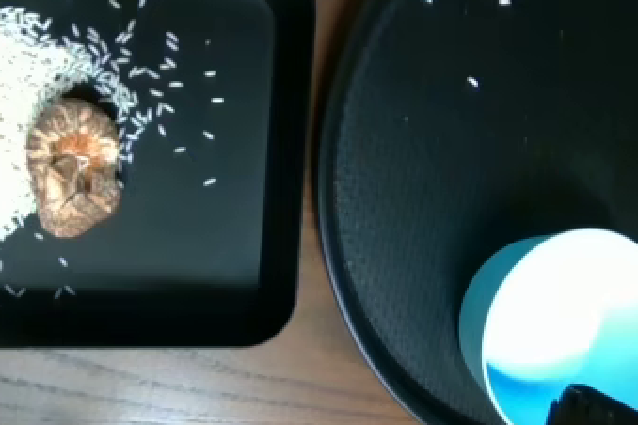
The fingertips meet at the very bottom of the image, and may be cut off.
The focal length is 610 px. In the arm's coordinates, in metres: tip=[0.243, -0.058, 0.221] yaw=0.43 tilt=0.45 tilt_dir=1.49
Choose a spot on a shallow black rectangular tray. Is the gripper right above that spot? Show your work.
Shallow black rectangular tray: pixel (185, 269)
Going straight down, the gripper lands at: (158, 240)
Offset right in the picture ≈ 0.014 m
Offset up in the picture ≈ -0.015 m
Picture right, in the arm's axes = (cos(yaw), sin(yaw)) = (cos(0.43), sin(0.43)) = (0.909, 0.417)
Picture up, in the arm's axes = (-sin(yaw), cos(yaw)) = (-0.417, 0.909)
Move = offset right · picture right + offset up · picture up = 0.014 · (0.909, 0.417) + (-0.015) · (-0.417, 0.909) = (0.019, -0.008) m
Goal = tip + move = (0.243, -0.058) + (0.019, -0.008) = (0.262, -0.066) m
Length of the move = √(0.019² + (-0.008)²) = 0.021 m
Lined up (within 0.02 m)? 0.021 ≥ 0.02, so no
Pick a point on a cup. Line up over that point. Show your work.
Cup: pixel (565, 314)
Going straight down, the gripper lands at: (158, 240)
Offset right in the picture ≈ 0.238 m
Offset up in the picture ≈ -0.047 m
Picture right, in the arm's axes = (cos(yaw), sin(yaw)) = (cos(0.43), sin(0.43)) = (0.909, 0.417)
Picture up, in the arm's axes = (-sin(yaw), cos(yaw)) = (-0.417, 0.909)
Move = offset right · picture right + offset up · picture up = 0.238 · (0.909, 0.417) + (-0.047) · (-0.417, 0.909) = (0.236, 0.057) m
Goal = tip + move = (0.243, -0.058) + (0.236, 0.057) = (0.479, -0.001) m
Length of the move = √(0.236² + 0.057²) = 0.243 m
Lined up before the move (within 0.02 m)? 0.243 ≥ 0.02, so no
